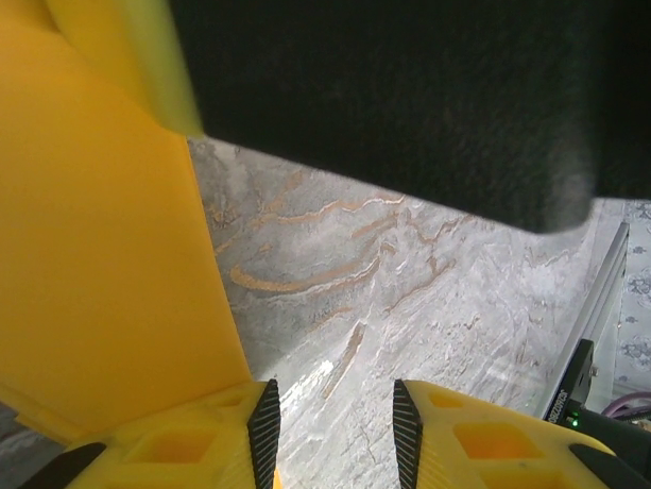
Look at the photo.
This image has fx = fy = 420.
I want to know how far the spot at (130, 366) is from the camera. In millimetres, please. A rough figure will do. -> ~73 millimeters
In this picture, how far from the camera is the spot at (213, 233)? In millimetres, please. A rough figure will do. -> ~83 millimeters
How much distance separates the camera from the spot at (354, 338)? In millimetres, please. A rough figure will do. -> ~123 millimeters
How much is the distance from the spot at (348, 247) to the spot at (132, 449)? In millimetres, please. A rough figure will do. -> ~70 millimeters
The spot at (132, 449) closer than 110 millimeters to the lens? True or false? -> True
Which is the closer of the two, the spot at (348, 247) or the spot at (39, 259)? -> The spot at (39, 259)
